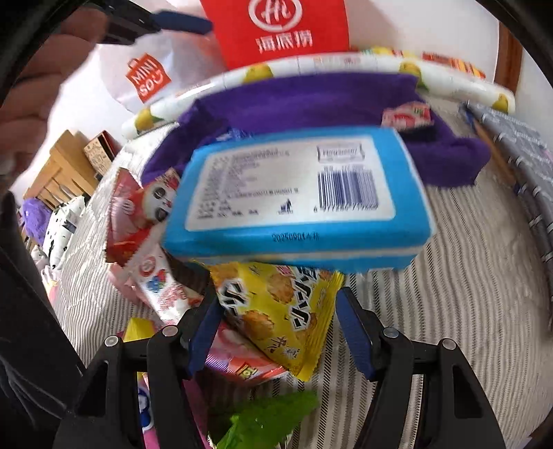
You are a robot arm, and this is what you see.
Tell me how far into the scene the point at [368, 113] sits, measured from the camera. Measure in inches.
8.9
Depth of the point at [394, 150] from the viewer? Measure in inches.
4.4
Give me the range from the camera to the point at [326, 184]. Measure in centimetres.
10.8
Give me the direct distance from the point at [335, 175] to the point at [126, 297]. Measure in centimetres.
21.7
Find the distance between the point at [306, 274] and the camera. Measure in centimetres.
11.9
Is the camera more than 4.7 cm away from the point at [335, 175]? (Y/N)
Y.
